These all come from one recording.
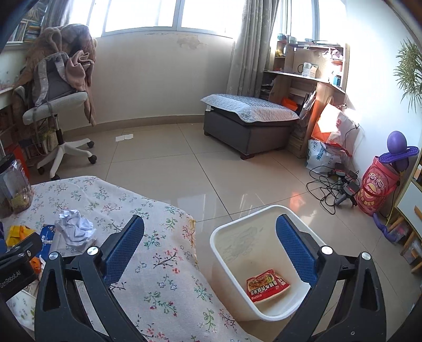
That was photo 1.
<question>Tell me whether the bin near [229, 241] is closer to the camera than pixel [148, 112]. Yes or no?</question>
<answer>yes</answer>
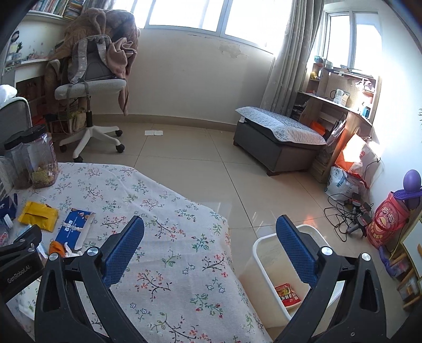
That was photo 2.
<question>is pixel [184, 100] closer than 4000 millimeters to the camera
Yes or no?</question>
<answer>yes</answer>
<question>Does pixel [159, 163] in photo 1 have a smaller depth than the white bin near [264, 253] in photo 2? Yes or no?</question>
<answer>no</answer>
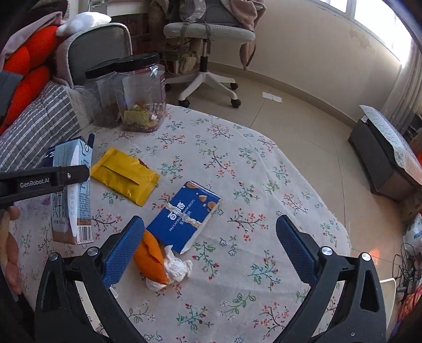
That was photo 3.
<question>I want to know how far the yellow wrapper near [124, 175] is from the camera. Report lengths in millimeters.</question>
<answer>238 millimeters</answer>
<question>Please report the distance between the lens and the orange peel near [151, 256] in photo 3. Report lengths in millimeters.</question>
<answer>149 millimeters</answer>
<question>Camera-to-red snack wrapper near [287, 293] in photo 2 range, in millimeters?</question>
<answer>349 millimeters</answer>
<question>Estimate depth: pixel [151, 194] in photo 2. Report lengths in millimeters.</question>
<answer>402 millimeters</answer>
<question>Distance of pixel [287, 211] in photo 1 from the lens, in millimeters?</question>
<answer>366 millimeters</answer>
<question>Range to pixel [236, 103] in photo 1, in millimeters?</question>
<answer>1039 millimeters</answer>
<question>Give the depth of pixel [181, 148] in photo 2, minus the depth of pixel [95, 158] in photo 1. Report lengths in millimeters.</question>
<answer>301 millimeters</answer>
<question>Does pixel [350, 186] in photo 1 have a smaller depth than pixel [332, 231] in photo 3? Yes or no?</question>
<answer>no</answer>
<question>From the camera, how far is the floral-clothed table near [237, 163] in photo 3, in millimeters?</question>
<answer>296 millimeters</answer>
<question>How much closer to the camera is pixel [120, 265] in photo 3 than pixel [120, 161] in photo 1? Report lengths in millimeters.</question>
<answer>915 millimeters</answer>
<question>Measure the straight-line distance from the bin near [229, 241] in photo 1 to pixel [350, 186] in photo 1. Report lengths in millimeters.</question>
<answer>943 millimeters</answer>
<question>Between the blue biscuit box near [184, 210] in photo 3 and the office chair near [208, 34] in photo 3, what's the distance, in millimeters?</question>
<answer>777 millimeters</answer>
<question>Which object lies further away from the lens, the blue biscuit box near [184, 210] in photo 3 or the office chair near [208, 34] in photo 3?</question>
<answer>the office chair</answer>
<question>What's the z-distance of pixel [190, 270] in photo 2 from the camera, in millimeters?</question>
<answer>227 millimeters</answer>
